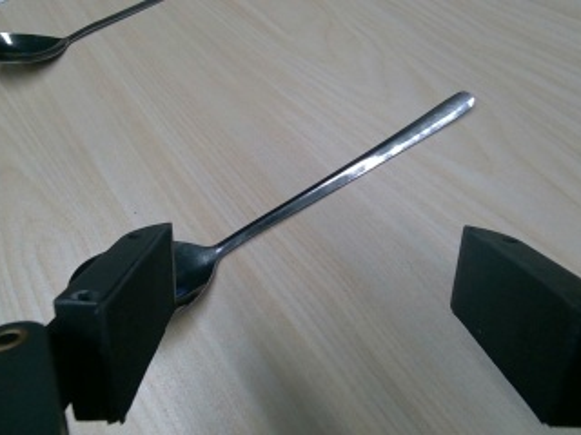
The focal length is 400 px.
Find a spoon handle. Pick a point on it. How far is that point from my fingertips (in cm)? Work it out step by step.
Where the fingertips would meet: at (306, 240), depth ≈ 11.2 cm
Spoon handle: at (458, 104), depth ≈ 18.0 cm
Forward = object depth - fingertip depth = 18.0 - 11.2 = 6.8 cm
Right of the fingertips ≈ 7.5 cm
Down from the fingertips ≈ -5.8 cm
Distance = √(forward² + right² + down²) = √(6.8² + 7.5² + (-5.8)²) = 11.7 cm
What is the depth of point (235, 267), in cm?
15.4
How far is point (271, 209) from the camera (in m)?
0.17
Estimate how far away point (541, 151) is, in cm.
16.5
